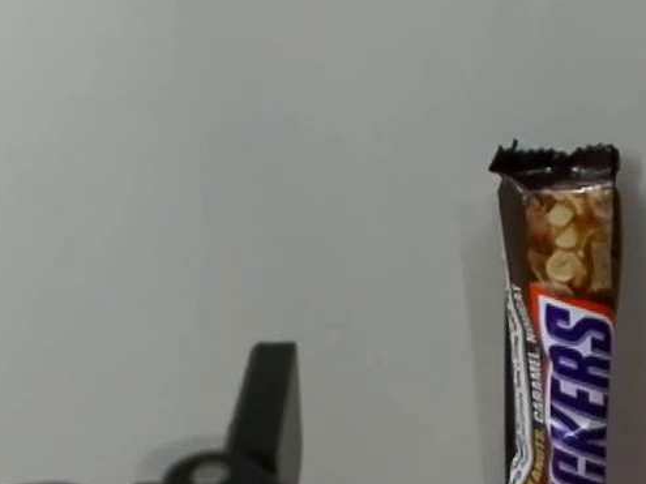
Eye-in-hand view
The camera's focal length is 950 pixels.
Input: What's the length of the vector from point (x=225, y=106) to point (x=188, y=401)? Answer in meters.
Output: 0.084 m
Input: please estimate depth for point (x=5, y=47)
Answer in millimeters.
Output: 257 mm
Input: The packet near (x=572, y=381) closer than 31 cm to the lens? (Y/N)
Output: Y
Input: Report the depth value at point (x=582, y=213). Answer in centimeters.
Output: 23.4 cm
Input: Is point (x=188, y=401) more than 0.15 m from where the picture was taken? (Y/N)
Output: Y
